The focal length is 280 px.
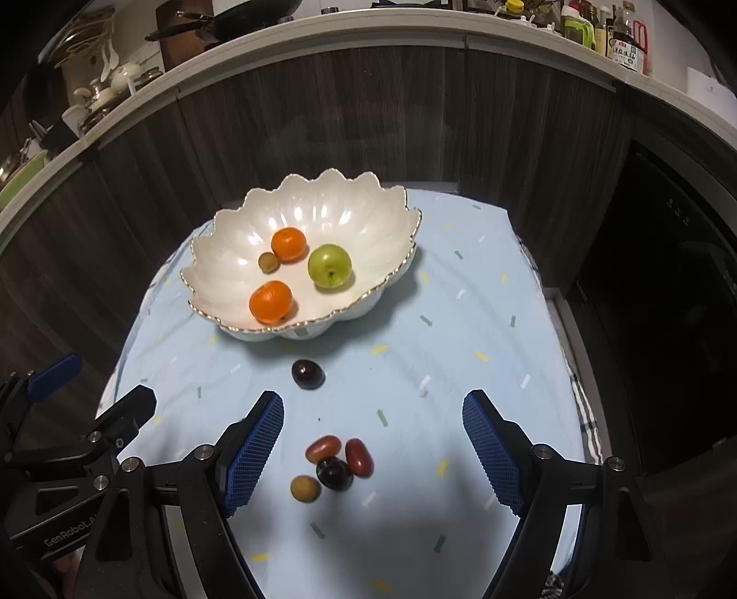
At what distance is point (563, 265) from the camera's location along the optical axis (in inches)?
27.75

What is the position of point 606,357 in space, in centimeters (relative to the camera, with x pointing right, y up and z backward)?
(61.3, -10.5, -55.5)

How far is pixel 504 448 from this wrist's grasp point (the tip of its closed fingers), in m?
0.068

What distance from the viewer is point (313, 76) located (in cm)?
37.5

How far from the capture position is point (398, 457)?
0.685ft

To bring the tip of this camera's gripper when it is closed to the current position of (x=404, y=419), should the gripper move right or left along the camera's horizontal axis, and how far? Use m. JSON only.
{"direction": "right", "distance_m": 0.025}

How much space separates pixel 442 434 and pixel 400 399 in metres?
0.048

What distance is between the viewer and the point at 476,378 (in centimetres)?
24.2

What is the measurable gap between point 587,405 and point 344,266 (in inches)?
11.50

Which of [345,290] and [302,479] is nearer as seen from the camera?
[302,479]

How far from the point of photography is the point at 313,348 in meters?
0.281

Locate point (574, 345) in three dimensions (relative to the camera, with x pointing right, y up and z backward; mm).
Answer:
(624, -87, -716)

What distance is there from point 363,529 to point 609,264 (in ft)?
2.474

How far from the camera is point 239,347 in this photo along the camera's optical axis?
28.6 centimetres

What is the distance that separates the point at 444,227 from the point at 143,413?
1.287 ft

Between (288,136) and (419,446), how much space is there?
584mm

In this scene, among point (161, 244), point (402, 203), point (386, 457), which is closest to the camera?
point (386, 457)

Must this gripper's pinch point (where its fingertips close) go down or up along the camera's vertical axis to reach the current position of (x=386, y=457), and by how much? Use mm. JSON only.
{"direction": "down", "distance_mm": 76}

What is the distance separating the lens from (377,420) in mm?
230

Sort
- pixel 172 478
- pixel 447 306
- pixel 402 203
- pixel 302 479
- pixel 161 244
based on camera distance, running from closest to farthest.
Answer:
pixel 172 478 → pixel 302 479 → pixel 447 306 → pixel 402 203 → pixel 161 244

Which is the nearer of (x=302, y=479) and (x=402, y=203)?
(x=302, y=479)

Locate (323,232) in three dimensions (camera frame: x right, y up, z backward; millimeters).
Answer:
(-69, 120, -386)

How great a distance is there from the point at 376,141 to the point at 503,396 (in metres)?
0.509

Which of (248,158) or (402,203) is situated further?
(248,158)

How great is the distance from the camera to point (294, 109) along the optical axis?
431mm

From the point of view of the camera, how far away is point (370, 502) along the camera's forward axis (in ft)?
0.616

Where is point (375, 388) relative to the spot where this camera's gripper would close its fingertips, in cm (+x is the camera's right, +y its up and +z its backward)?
(0.1, -2.6, -12.0)
